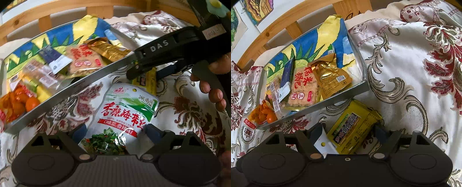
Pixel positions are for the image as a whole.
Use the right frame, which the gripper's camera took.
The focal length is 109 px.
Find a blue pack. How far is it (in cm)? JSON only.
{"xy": [286, 76], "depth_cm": 24.1}
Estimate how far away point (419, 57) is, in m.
0.139
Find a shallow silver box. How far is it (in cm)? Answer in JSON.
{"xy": [349, 90], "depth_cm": 16.4}
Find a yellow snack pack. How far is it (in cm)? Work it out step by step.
Location: (354, 126)
Opposite edges: (335, 147), (369, 107)
Apparent size = √((369 - 335)² + (147 - 107)²) = 52 px
Physical size ≈ 7.8 cm
Depth = focal length × physical size / apparent size = 109 × 7.8 / 52 = 16.3 cm
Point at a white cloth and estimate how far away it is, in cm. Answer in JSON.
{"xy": [404, 72], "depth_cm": 15.5}
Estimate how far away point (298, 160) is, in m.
0.048
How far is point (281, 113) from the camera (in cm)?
20.9
